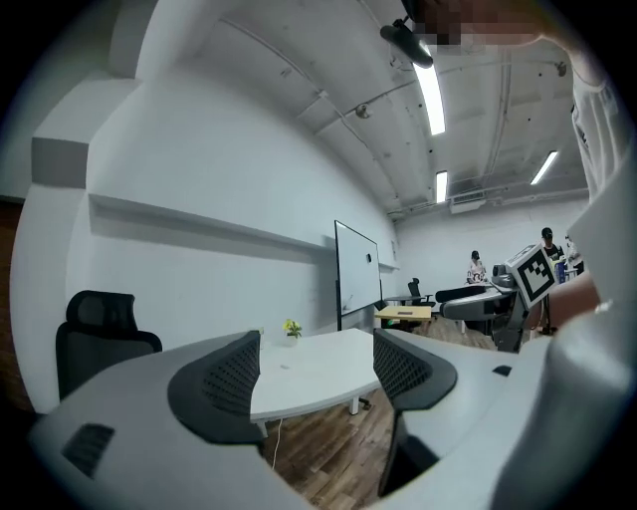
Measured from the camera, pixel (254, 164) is 0.957 meters away.
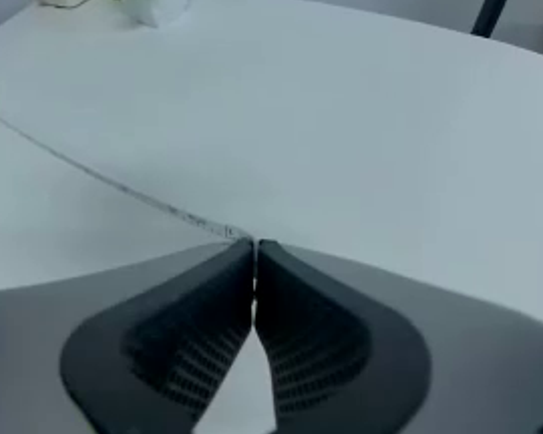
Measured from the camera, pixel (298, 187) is 0.212 meters away.
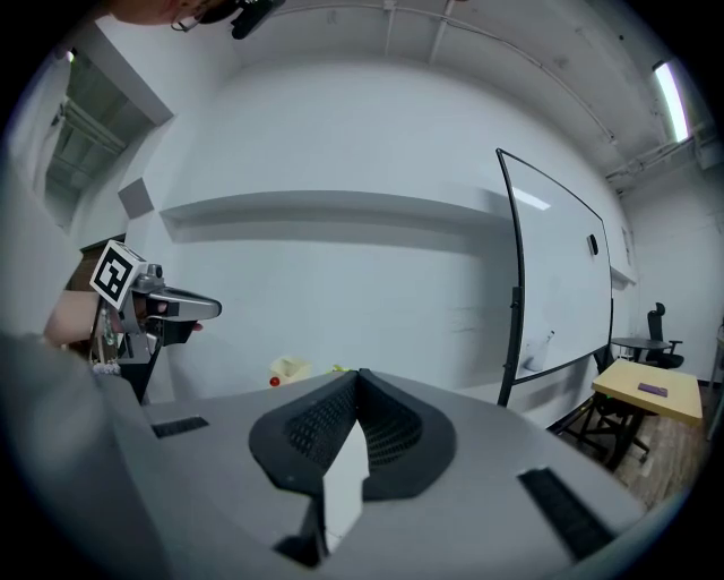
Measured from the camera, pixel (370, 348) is 0.703 meters away.
